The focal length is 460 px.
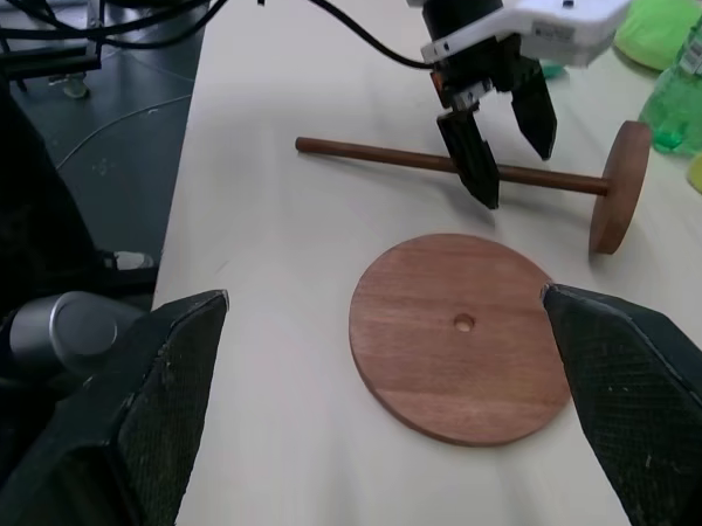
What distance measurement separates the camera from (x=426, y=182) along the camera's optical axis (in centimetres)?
35.5

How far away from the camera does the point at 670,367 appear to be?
0.215 ft

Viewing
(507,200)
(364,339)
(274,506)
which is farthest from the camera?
(507,200)

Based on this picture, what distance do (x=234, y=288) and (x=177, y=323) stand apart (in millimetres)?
231

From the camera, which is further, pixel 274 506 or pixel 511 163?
pixel 511 163

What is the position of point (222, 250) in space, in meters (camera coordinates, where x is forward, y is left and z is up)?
(0.320, 0.089, 0.008)

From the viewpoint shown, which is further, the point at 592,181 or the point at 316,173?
the point at 316,173

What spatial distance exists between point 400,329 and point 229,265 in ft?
0.40

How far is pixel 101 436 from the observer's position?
0.05 metres

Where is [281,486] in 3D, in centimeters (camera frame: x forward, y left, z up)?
(23.4, 3.6, -11.4)

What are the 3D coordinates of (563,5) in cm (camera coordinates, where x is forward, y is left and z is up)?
(23.2, -10.7, 13.0)

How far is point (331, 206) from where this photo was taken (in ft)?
1.12

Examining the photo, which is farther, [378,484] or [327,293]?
[327,293]

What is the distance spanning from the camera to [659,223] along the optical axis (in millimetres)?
338

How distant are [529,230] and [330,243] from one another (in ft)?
0.46

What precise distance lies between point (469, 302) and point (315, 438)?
12.2 centimetres

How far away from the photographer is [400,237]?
325mm

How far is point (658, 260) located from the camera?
1.050 feet

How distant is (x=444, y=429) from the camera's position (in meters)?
0.24

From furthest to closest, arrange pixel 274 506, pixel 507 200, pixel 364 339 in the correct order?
pixel 507 200
pixel 364 339
pixel 274 506

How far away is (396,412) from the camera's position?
0.818 feet

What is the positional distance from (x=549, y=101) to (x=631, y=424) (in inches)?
11.50

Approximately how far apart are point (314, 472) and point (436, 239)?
166mm
